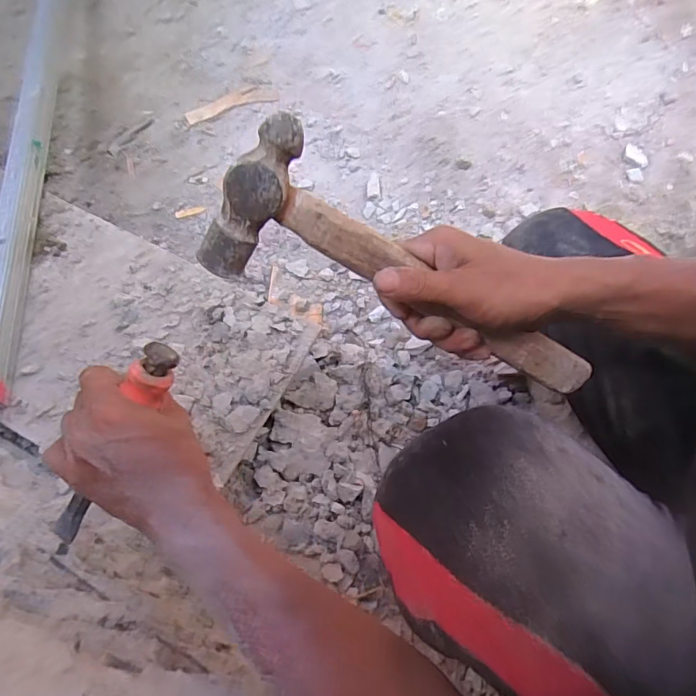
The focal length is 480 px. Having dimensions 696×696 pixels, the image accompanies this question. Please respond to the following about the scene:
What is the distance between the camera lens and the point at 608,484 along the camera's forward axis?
240 millimetres

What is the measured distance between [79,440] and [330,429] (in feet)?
1.255

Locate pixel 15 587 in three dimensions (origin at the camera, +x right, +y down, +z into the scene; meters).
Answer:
(-0.215, 0.154, 0.308)

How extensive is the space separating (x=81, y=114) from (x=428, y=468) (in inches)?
40.00

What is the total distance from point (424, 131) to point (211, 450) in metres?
0.691

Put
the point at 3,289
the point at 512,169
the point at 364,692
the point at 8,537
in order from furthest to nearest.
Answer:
the point at 512,169
the point at 3,289
the point at 8,537
the point at 364,692

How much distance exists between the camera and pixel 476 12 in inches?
38.46

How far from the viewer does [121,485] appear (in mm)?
321

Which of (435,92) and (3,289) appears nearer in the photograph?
(3,289)

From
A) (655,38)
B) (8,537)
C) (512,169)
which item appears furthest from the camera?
(655,38)

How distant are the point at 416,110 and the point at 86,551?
2.871 ft

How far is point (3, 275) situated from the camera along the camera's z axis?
23.95 inches

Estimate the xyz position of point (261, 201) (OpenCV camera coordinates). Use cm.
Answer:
(-5.3, -9.1, 29.5)

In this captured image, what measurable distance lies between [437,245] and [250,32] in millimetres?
948

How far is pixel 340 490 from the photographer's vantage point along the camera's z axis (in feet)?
1.944

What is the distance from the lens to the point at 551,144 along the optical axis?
0.871m

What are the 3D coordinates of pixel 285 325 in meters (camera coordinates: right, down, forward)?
(-0.081, -0.029, 0.619)

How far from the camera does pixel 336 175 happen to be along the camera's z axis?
863mm

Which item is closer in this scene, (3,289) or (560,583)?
(560,583)

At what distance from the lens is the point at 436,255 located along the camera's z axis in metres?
0.317

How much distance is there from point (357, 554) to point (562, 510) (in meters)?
0.393

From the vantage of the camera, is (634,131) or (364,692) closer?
(364,692)

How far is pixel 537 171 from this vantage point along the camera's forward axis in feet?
2.797
